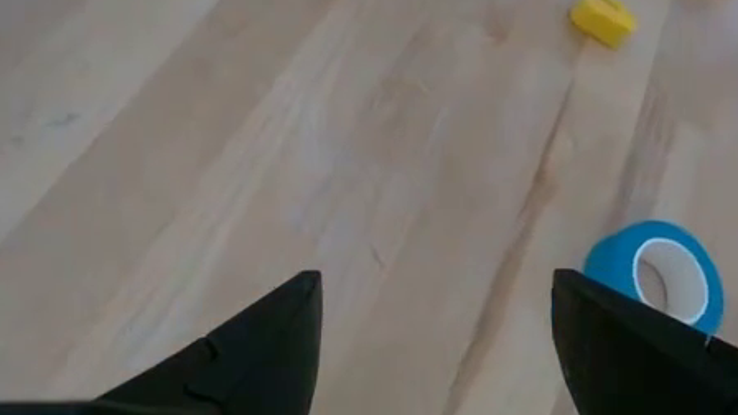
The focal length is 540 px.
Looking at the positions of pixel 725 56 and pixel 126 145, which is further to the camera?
pixel 725 56

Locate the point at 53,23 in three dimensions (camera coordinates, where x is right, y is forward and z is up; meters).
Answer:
(-0.145, 0.246, 0.085)

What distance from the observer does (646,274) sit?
0.265 metres

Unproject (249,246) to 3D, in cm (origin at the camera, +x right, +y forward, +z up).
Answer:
(-5.1, 23.2, -1.7)

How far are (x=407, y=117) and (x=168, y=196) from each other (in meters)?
0.122

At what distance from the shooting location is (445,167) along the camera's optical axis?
0.270m

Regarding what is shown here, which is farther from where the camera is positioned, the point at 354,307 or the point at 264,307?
the point at 354,307

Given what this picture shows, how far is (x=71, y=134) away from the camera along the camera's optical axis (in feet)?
0.756

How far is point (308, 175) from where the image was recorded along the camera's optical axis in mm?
251

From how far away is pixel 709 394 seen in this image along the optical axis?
2.36 inches

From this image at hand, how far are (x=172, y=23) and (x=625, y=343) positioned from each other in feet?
0.830

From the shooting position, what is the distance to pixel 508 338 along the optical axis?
246 mm

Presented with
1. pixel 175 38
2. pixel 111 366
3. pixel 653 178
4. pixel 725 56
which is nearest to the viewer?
pixel 111 366

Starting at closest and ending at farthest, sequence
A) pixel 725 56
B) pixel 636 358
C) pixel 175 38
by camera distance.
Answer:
pixel 636 358 < pixel 175 38 < pixel 725 56

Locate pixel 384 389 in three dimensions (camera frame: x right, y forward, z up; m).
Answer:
(0.007, 0.225, -0.076)

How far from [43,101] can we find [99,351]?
0.366ft

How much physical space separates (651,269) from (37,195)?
0.927ft

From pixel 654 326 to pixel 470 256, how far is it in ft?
0.591

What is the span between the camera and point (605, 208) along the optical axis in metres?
0.286

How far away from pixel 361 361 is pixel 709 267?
0.580ft

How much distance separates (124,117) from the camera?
239mm

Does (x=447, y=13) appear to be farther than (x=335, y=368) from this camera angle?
Yes

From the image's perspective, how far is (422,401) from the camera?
227 mm
